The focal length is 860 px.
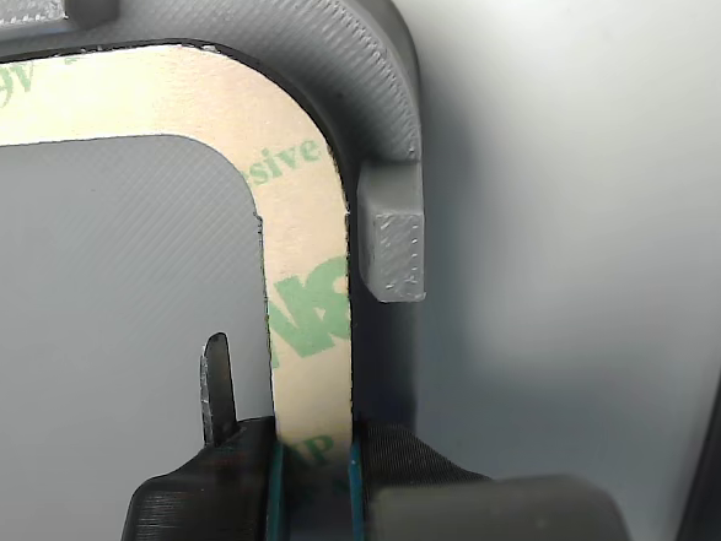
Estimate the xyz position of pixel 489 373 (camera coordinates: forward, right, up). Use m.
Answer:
(0.196, 0.030, -0.024)

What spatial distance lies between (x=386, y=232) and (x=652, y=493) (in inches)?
5.76

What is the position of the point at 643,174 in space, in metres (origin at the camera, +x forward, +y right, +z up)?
(0.173, 0.061, 0.021)

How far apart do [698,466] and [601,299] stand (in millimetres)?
63

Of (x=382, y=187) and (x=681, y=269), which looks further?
(x=681, y=269)

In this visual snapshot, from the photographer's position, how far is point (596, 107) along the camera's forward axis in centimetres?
16.7

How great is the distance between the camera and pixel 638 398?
19.7 cm

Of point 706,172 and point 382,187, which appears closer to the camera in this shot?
point 382,187

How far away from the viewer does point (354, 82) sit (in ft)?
0.376

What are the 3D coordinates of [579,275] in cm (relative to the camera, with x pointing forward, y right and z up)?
(18.4, 4.9, -0.1)

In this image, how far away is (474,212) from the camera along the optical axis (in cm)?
17.9

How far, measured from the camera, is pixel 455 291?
18.7 cm

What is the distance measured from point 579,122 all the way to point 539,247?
29mm

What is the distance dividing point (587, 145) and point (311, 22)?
81 millimetres

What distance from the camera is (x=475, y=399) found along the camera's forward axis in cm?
19.9

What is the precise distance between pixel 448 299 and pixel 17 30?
4.60 inches

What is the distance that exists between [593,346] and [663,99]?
0.200 ft

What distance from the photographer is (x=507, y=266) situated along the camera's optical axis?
0.603 ft

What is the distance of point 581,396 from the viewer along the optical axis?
0.198 metres

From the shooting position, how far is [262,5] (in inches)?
4.35
